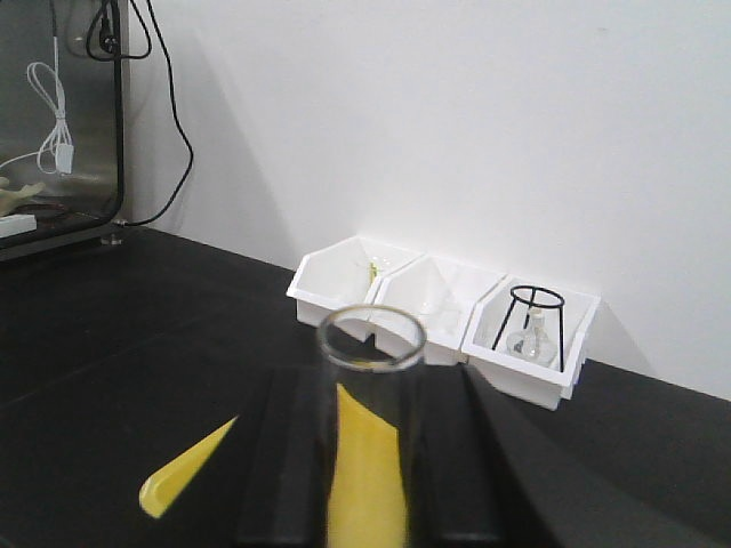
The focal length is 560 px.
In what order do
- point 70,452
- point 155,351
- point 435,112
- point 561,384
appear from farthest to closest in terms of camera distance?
1. point 435,112
2. point 155,351
3. point 561,384
4. point 70,452

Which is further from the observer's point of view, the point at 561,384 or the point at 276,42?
the point at 276,42

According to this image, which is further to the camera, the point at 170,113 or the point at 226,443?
the point at 170,113

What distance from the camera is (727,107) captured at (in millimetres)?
804

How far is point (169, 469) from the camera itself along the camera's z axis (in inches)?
22.51

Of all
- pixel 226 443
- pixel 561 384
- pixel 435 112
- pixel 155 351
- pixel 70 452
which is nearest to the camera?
pixel 226 443

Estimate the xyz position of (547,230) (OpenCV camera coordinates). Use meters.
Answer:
(0.308, -0.042, 0.958)

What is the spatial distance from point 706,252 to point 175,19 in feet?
3.665

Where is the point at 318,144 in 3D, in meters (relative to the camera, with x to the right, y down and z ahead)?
(-0.094, -0.223, 1.134)

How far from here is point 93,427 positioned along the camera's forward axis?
0.671 meters

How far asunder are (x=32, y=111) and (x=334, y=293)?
66.6 centimetres

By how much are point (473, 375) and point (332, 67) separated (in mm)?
1047

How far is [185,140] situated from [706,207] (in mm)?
1037

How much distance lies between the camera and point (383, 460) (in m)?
0.100

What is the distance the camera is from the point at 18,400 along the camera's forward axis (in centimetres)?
70.9

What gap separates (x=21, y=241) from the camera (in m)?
1.121

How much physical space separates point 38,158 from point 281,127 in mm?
472

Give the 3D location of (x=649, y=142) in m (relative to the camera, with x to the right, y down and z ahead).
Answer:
(0.427, -0.170, 0.858)

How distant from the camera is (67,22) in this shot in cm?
107.6

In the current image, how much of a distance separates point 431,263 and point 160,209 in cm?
71.5

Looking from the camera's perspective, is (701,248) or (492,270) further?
(492,270)

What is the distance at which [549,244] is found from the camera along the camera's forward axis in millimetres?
962

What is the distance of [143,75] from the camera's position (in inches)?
51.50
